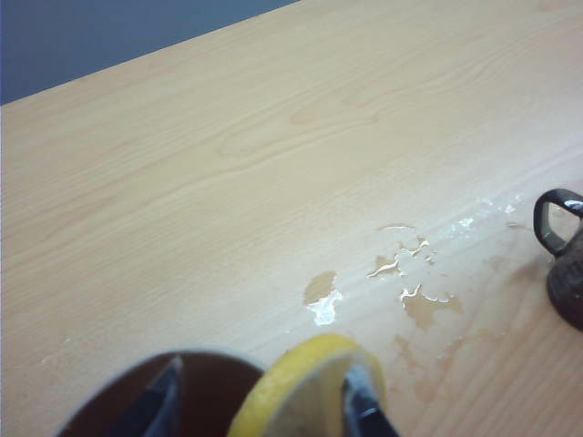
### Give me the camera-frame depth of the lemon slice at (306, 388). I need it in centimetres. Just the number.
9.3

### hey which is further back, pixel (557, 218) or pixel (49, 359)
pixel (557, 218)

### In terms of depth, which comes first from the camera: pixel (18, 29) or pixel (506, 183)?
pixel (506, 183)

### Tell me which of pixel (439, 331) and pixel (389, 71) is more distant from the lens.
pixel (389, 71)

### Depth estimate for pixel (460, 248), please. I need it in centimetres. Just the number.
24.7

